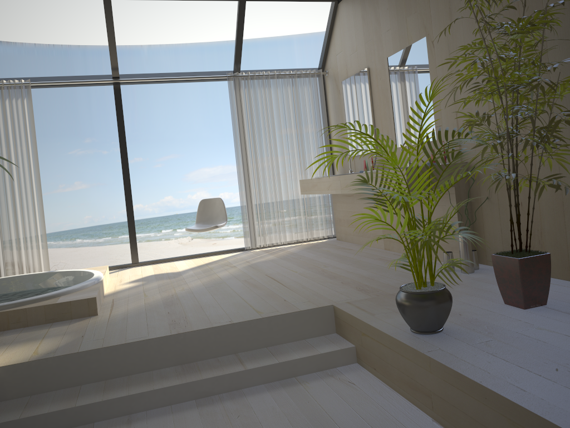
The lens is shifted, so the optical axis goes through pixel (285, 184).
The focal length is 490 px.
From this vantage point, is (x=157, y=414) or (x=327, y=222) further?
(x=327, y=222)

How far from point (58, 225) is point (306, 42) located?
953 cm

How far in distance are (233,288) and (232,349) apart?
993 millimetres

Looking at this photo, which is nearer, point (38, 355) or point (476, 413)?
point (476, 413)

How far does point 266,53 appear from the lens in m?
16.1

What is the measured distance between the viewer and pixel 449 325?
2368 millimetres

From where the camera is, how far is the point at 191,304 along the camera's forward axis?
11.1 ft

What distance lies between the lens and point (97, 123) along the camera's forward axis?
49.3 ft

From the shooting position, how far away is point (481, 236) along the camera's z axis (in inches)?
144

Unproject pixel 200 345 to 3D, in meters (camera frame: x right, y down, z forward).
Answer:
(-0.47, 0.89, 2.73)

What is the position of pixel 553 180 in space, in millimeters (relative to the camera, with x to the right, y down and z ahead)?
(1290, -20, 2366)

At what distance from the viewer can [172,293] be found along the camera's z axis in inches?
150

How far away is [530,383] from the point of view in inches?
65.7

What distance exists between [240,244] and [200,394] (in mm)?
13617

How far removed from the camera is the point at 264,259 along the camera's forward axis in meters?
5.06

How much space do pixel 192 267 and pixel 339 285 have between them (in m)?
2.01

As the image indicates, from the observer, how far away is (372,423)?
2.04 meters

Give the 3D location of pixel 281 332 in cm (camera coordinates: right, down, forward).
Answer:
(-2, 86, 287)

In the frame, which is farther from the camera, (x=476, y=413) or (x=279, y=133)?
(x=279, y=133)

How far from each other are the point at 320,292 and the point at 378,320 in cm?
80

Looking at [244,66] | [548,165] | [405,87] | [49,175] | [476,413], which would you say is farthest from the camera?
[244,66]

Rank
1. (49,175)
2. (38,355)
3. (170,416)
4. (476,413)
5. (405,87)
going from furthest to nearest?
(49,175) > (405,87) > (38,355) > (170,416) > (476,413)

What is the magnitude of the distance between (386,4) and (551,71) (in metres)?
2.08
